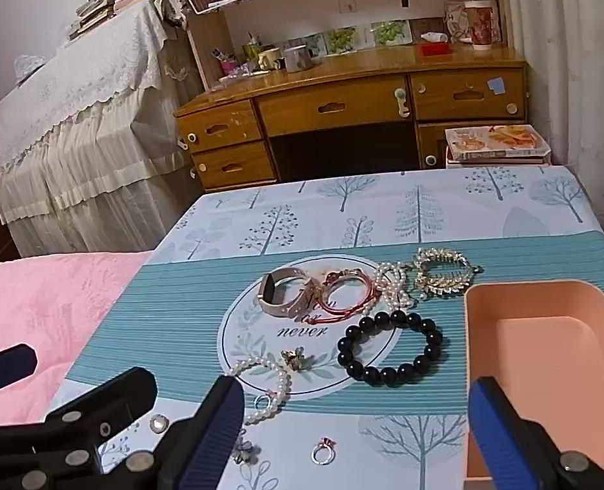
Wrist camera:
Question: How far from the camera would you say the empty orange box at <548, 369> is?
1. 12.5 centimeters
2. 5.9 centimeters
3. 26.6 centimeters
Answer: 3

Question: point <435, 480> further from lens than point <337, 349>
1. No
2. Yes
Answer: 1

Question: Work out whether point <407, 145> or point <536, 42> is the more distant one.
1. point <407, 145>
2. point <536, 42>
Answer: 1

Question: When you look at this photo, can you tell me which of the two, point <505, 294> or point <486, 11>, is positioned farther away from the camera that took it?
1. point <486, 11>
2. point <505, 294>
Answer: 1

Question: camera to point <584, 429> distance pls
1. 29.9 centimeters
2. 21.2 centimeters
3. 15.0 centimeters
4. 42.2 centimeters
Answer: 2

